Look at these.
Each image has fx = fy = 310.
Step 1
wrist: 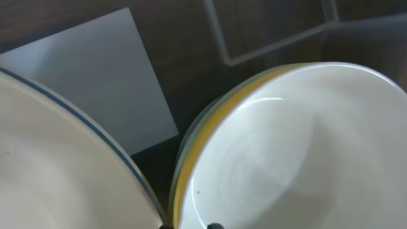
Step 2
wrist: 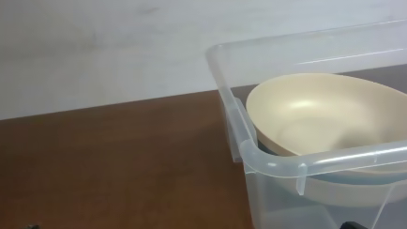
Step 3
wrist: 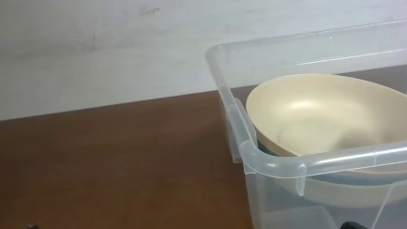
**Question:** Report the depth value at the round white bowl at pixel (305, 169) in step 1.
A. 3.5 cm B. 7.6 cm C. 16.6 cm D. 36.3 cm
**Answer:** C

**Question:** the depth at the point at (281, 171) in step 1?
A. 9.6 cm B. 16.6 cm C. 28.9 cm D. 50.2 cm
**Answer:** B

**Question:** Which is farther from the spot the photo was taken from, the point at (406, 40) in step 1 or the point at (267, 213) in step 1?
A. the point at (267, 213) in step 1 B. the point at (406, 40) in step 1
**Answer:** B

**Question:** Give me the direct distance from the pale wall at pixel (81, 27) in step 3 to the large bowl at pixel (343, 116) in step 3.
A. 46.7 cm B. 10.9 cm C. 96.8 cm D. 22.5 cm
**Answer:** A

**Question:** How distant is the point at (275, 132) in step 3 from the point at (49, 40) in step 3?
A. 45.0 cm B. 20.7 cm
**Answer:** A

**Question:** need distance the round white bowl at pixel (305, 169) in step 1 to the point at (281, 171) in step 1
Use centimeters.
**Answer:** 1.3 cm

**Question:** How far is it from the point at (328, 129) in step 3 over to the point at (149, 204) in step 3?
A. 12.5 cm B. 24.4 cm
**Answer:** B

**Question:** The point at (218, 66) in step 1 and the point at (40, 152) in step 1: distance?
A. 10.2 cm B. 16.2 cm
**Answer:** A

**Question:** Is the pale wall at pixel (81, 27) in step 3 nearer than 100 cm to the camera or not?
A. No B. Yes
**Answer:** B

